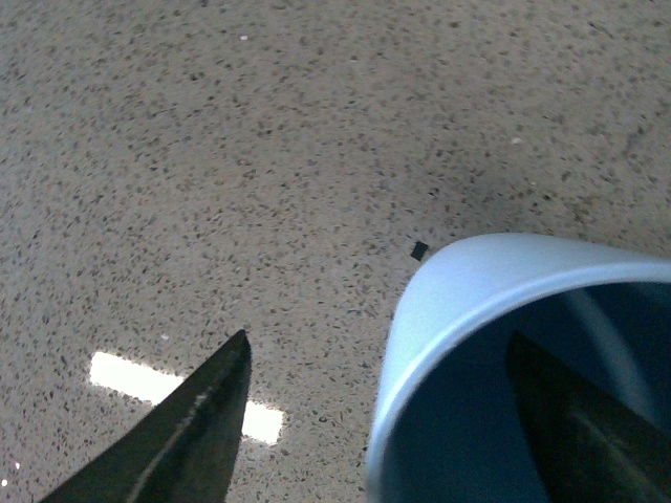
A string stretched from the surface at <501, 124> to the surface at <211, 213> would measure 4.8 inches.
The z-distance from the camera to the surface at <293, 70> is 6.7 inches.
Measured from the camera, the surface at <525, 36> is 6.2 inches away.
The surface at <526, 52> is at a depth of 6.2 inches.
